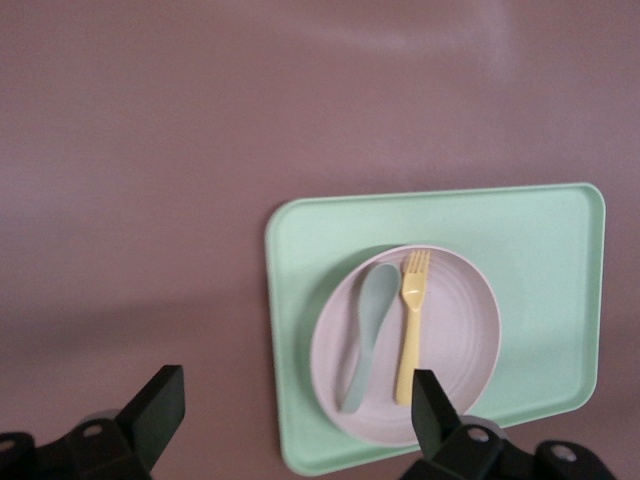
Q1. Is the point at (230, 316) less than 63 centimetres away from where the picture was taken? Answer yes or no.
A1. yes

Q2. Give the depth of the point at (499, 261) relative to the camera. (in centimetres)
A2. I'd estimate 39.9 centimetres.

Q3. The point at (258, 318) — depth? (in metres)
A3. 0.341 metres.

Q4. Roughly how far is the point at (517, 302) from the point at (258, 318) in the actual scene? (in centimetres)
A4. About 27.4 centimetres, straight-line.

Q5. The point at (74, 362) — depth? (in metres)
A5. Estimated at 0.305 metres.

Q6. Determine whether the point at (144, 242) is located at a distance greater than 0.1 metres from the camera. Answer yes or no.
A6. yes

